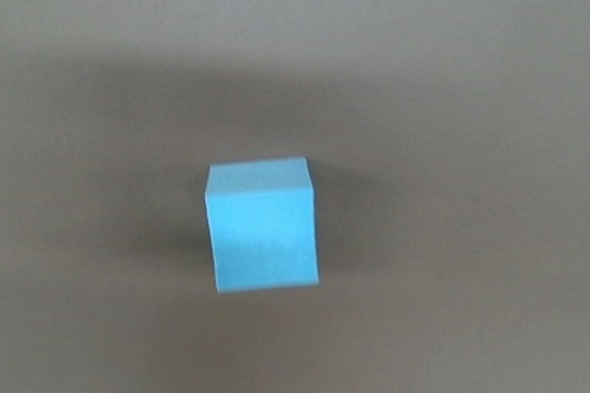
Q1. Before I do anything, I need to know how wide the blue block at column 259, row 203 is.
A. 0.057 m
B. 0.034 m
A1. A

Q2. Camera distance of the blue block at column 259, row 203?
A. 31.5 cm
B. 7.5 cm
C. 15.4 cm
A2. A

